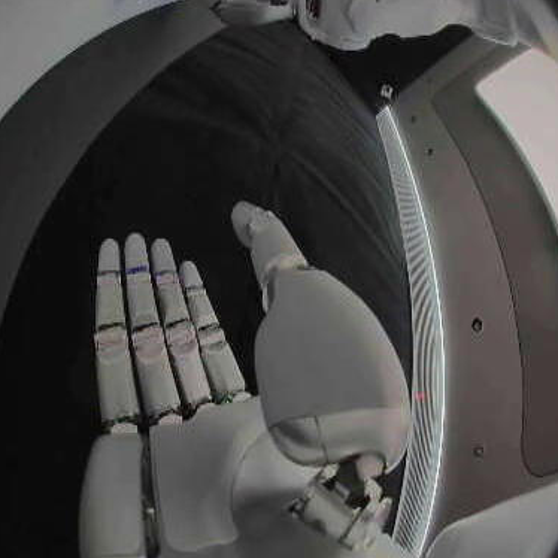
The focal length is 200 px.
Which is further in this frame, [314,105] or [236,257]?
[314,105]

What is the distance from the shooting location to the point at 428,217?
5.129ft

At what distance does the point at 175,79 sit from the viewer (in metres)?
0.591

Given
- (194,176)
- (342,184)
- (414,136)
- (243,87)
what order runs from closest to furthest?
1. (194,176)
2. (243,87)
3. (342,184)
4. (414,136)

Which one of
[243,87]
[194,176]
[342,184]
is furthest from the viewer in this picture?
[342,184]

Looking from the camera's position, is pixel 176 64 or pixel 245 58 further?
pixel 245 58

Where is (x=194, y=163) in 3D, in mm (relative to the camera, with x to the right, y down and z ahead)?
(-266, -305, 575)

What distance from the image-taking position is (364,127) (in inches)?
68.05

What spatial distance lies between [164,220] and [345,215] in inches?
35.47

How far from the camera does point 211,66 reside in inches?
28.33

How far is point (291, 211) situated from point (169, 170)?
1.571 feet

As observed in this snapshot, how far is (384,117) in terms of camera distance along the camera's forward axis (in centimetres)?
206.2

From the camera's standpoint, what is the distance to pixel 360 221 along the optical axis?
3.794 feet

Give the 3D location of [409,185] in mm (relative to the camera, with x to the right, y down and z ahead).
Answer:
(1337, -745, 1749)

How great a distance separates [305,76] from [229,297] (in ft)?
4.878

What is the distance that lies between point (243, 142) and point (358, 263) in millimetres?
745

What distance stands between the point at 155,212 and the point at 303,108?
105.7cm

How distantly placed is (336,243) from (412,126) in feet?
6.390

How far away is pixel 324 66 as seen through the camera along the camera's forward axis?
160.5 centimetres

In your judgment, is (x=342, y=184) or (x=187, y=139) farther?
(x=342, y=184)

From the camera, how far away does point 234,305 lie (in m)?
0.551

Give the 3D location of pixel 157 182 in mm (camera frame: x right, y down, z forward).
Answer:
(-341, -225, 481)

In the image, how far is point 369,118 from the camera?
1.952 metres
